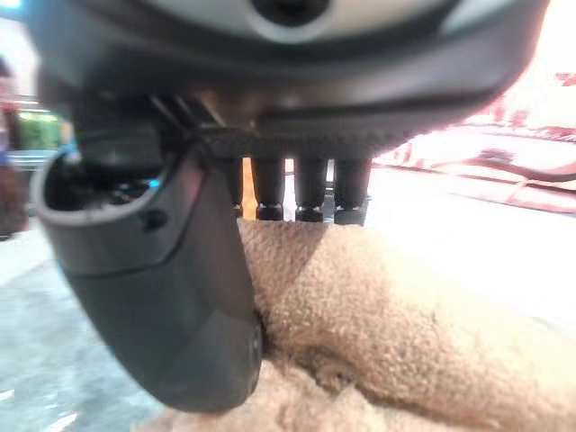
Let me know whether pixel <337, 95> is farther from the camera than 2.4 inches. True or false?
False
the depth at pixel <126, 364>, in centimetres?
Roughly 6.4 centimetres
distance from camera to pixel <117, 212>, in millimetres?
Roughly 47 millimetres
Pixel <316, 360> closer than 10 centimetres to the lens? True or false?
True
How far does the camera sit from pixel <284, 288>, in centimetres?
Roughly 8.5 centimetres
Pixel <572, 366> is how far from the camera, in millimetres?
Roughly 76 millimetres
